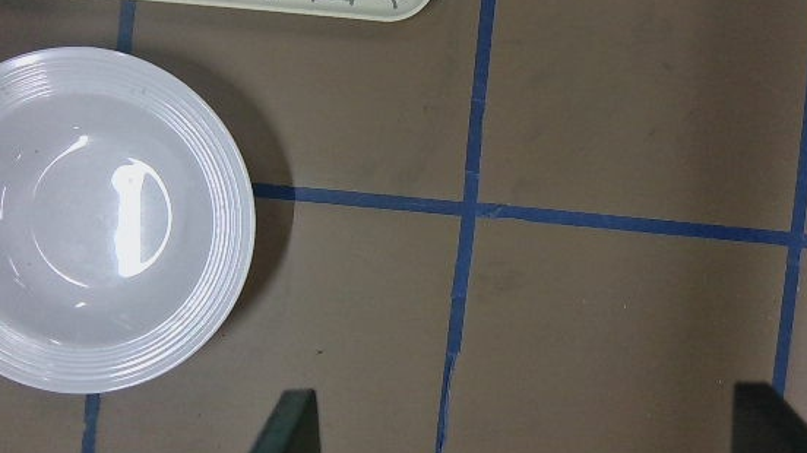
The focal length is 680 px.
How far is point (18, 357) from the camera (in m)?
0.441
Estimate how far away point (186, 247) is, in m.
0.459
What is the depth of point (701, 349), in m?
0.494
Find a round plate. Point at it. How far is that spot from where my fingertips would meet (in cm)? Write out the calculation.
Where the fingertips would meet: at (522, 405), depth ≈ 16.0 cm
Round plate: at (127, 222), depth ≈ 46.2 cm
Ahead = object depth - fingertip depth = 46.2 - 16.0 = 30.2 cm
Right of the fingertips ≈ -24.9 cm
Down from the fingertips ≈ -1.1 cm
Straight-line distance = sqrt(ahead^2 + right^2 + down^2) = sqrt(30.2^2 + (-24.9)^2 + (-1.1)^2) = 39.2 cm
